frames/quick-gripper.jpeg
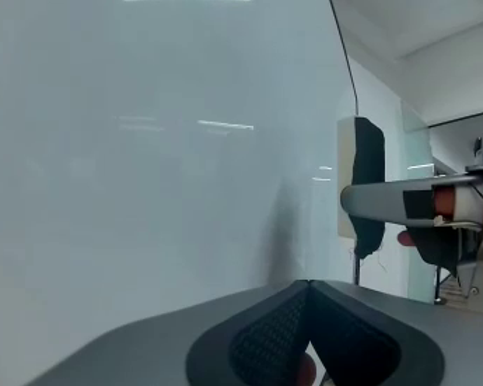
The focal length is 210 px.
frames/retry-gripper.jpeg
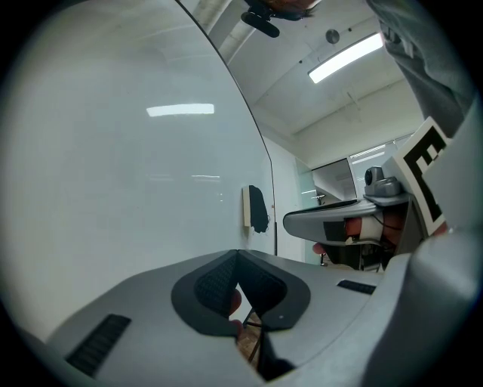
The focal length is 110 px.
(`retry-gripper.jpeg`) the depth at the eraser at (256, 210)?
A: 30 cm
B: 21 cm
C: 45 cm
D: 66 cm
A
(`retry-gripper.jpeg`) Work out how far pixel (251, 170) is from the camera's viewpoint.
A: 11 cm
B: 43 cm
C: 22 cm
B
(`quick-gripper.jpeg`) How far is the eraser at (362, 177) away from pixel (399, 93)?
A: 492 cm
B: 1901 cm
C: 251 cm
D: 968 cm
C
